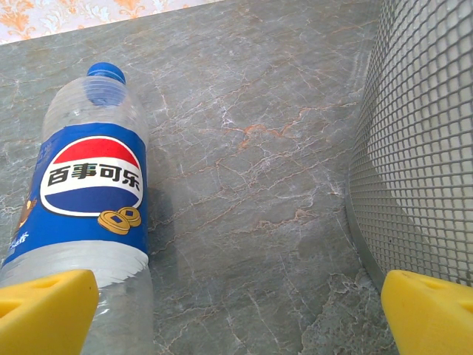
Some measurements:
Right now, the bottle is 0.076m from the gripper tips.
